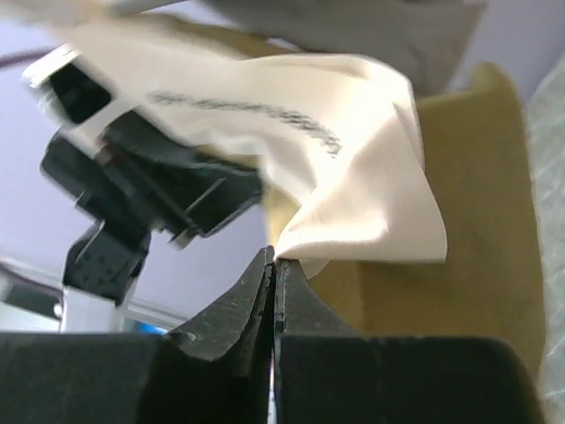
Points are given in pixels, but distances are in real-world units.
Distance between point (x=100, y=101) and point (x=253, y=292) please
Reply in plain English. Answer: From point (x=100, y=101) to point (x=253, y=292) it is 24.7 centimeters.
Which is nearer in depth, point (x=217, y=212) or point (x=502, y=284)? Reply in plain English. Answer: Of point (x=502, y=284) and point (x=217, y=212), the one nearer the lens is point (x=502, y=284).
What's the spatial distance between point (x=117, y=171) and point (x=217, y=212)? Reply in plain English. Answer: Point (x=117, y=171) and point (x=217, y=212) are 7.5 centimeters apart.
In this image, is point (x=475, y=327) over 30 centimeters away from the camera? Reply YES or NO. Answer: NO
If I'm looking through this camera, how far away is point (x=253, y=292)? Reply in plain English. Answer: Along the camera's viewing axis, point (x=253, y=292) is 10.1 centimeters out.
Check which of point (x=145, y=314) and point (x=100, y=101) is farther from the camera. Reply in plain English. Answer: As for point (x=145, y=314) and point (x=100, y=101), the farther away is point (x=145, y=314).
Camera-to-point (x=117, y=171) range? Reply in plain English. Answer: In this image, the depth of point (x=117, y=171) is roughly 29.7 centimeters.
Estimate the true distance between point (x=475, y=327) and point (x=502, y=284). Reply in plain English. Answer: distance from point (x=475, y=327) to point (x=502, y=284) is roughly 2.1 centimeters
